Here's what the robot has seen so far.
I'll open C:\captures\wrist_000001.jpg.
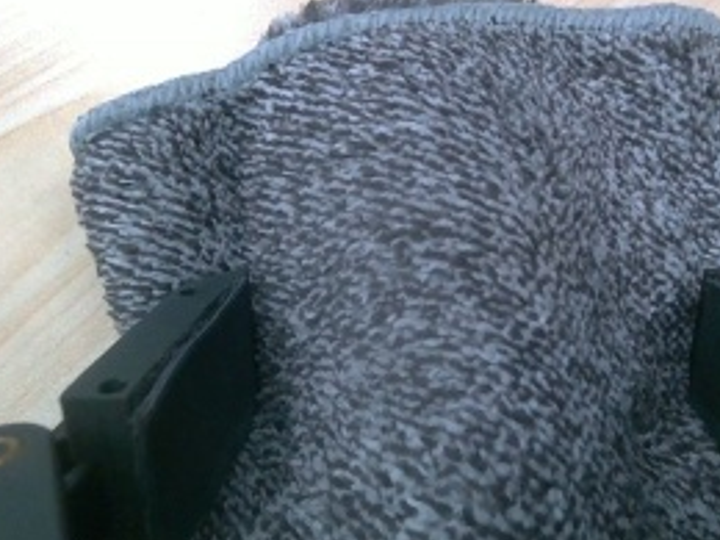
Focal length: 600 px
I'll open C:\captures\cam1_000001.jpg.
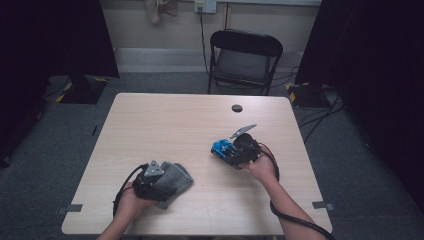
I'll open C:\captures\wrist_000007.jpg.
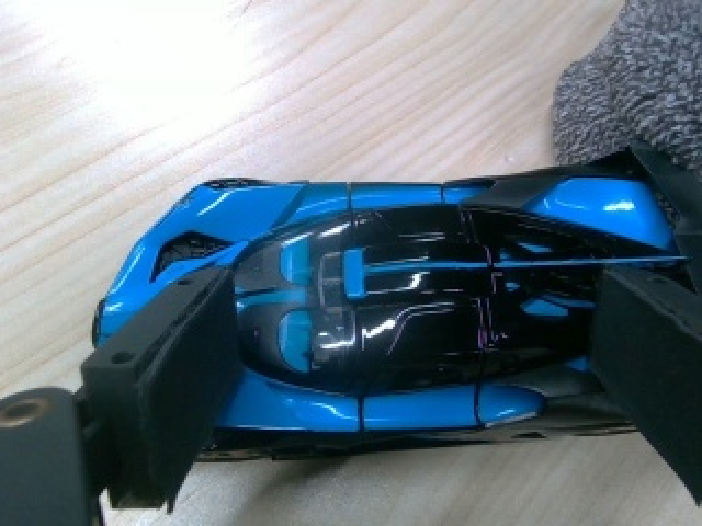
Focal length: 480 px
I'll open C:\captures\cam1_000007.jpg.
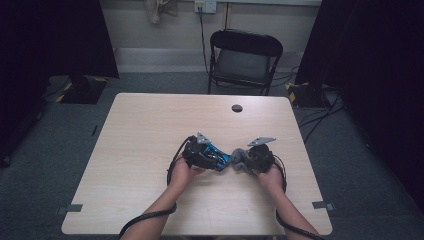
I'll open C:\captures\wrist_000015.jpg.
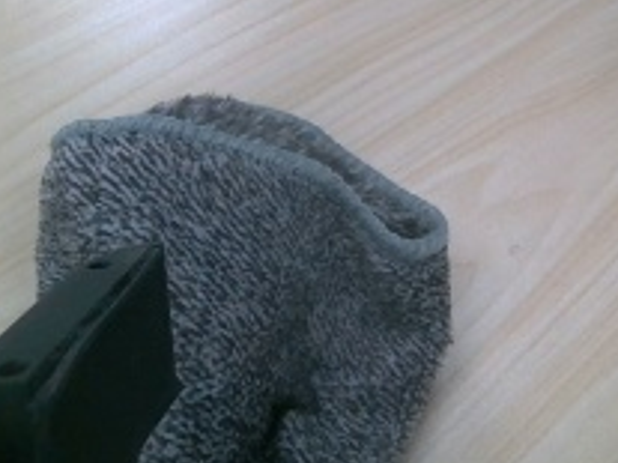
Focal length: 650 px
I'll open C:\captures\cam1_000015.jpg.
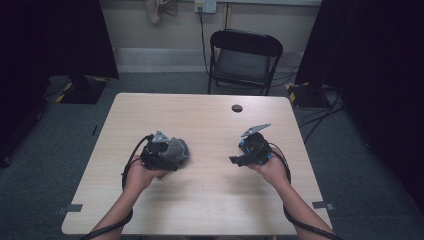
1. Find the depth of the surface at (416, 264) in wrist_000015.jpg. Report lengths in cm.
14.6 cm
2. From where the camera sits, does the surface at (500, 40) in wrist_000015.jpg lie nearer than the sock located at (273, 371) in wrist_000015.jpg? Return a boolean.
false
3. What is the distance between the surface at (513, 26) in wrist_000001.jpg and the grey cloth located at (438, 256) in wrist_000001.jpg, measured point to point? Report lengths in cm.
4.2 cm
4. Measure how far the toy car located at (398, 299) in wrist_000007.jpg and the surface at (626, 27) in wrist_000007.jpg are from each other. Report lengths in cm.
10.2 cm
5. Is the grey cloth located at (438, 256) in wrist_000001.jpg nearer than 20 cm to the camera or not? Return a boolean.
true
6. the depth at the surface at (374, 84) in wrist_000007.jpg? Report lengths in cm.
17.5 cm
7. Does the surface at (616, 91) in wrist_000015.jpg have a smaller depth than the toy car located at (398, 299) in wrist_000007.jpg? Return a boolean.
false
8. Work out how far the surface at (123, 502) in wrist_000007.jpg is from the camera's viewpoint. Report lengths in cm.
6.5 cm
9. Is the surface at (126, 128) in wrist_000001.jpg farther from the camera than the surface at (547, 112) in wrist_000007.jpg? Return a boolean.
false
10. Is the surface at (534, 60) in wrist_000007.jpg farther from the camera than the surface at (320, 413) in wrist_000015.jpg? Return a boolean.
true
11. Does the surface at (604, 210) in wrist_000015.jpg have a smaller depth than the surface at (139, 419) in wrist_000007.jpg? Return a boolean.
false
